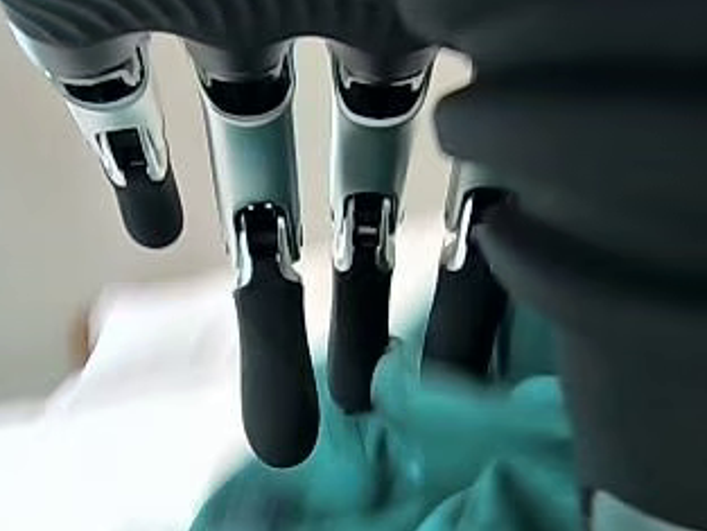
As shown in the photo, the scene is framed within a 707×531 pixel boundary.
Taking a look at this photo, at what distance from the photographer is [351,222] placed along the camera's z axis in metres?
0.16

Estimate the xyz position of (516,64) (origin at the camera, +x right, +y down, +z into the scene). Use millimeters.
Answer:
(14, -16, 63)

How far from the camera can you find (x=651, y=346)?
6.3 cm

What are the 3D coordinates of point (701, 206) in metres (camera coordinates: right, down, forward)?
(0.027, -0.004, 0.058)

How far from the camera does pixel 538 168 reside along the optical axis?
0.206 feet

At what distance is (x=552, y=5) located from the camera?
57mm

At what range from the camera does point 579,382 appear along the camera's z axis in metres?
0.07

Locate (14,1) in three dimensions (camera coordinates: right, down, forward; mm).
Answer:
(-40, -31, 90)

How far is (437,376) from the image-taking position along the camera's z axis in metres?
0.16

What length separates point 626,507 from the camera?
0.07 meters

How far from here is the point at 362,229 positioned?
16.1 centimetres

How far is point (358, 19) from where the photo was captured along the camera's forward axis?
0.09m

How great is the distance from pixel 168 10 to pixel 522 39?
4.4 centimetres
